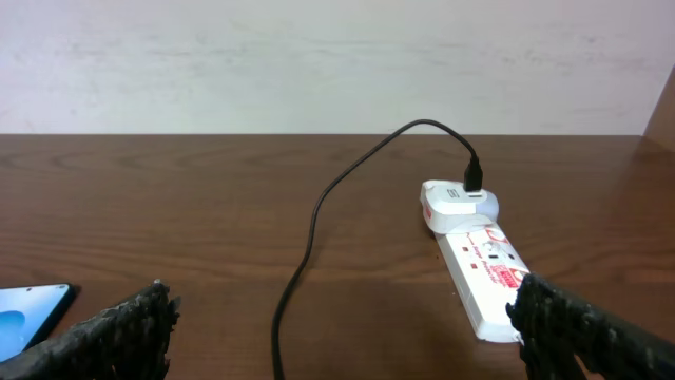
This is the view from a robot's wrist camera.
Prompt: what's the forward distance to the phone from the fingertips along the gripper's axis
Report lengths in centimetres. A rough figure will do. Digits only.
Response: 14

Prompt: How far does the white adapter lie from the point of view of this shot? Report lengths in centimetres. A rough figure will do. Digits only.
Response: 30

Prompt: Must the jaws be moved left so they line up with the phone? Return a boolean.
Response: True

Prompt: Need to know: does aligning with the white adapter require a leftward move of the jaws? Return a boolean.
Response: False

